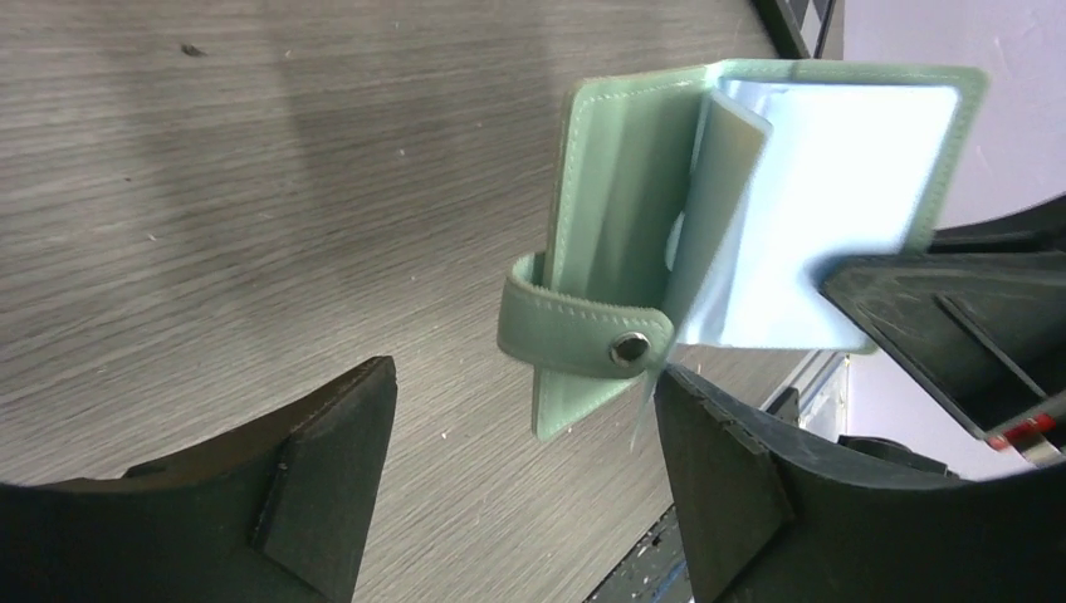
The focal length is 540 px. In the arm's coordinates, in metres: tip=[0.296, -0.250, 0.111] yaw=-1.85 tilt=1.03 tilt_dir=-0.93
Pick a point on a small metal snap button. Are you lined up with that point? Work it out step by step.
Small metal snap button: at (631, 346)
Where the gripper would land, going straight down: (521, 369)
Offset right in the picture ≈ 0.004 m
Offset up in the picture ≈ 0.011 m
Picture right, in the arm's axes = (cos(yaw), sin(yaw)) = (cos(-1.85), sin(-1.85)) = (-0.276, -0.961)
Picture up, in the arm's axes = (-sin(yaw), cos(yaw)) = (0.961, -0.276)
Move = offset right × picture right + offset up × picture up = 0.004 × (-0.276, -0.961) + 0.011 × (0.961, -0.276) = (0.009, -0.007) m
New position = tip + move = (0.296, -0.250) + (0.009, -0.007) = (0.305, -0.257) m
Distance to move = √(0.009² + (-0.007)²) = 0.011 m
Lined up (within 0.02 m)? 0.011 < 0.02, so yes
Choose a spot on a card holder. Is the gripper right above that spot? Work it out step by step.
Card holder: at (660, 132)
Where the gripper would land, going straight down: (521, 369)
Offset right in the picture ≈ 0.019 m
Offset up in the picture ≈ 0.063 m
Picture right, in the arm's axes = (cos(yaw), sin(yaw)) = (cos(-1.85), sin(-1.85)) = (-0.276, -0.961)
Picture up, in the arm's axes = (-sin(yaw), cos(yaw)) = (0.961, -0.276)
Move = offset right × picture right + offset up × picture up = 0.019 × (-0.276, -0.961) + 0.063 × (0.961, -0.276) = (0.055, -0.036) m
New position = tip + move = (0.296, -0.250) + (0.055, -0.036) = (0.351, -0.286) m
Distance to move = √(0.055² + (-0.036)²) = 0.066 m
Lined up (within 0.02 m)? 0.066 ≥ 0.02, so no
